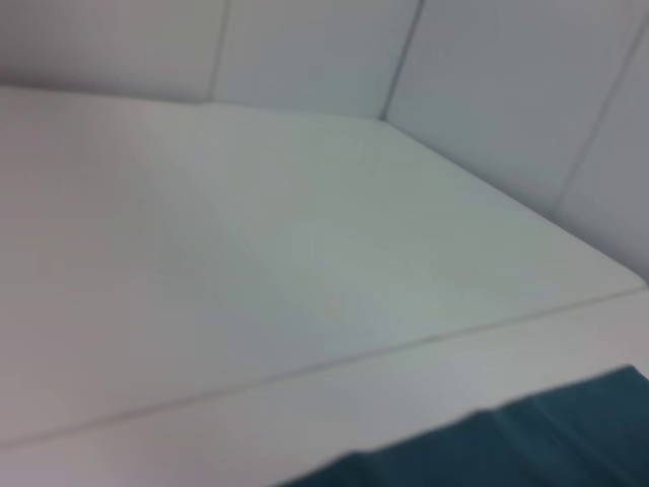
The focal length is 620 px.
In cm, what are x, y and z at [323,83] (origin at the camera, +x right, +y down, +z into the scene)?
(1.2, -29.1, 109.5)

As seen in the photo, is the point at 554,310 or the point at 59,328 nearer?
the point at 59,328

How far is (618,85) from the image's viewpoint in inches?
35.47

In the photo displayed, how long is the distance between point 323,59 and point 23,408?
84.6cm

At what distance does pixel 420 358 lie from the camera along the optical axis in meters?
0.517

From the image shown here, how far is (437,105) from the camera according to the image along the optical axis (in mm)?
1129

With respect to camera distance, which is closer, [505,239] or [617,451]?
[617,451]

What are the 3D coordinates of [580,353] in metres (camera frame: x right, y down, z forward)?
(0.259, 0.104, 0.614)

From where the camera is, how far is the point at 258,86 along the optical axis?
3.333 ft

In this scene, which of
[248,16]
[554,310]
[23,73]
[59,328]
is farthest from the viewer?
[248,16]

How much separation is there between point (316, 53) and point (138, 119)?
0.377m

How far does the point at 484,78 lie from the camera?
1.055 metres

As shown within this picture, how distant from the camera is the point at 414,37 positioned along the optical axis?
1.147 m

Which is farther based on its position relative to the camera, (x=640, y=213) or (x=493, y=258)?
(x=640, y=213)

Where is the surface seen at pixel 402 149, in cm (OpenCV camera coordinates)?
(14.6, -17.1, 106.9)

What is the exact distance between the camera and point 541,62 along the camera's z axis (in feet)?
3.215

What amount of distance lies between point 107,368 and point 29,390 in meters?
0.048

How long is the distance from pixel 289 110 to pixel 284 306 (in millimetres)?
617

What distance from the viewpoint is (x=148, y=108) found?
85.4cm

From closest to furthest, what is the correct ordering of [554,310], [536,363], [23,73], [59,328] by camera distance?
[59,328] → [536,363] → [554,310] → [23,73]

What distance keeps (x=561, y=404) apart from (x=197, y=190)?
0.415m

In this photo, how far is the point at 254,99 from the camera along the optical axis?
101.8 cm

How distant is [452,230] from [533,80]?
35.3cm
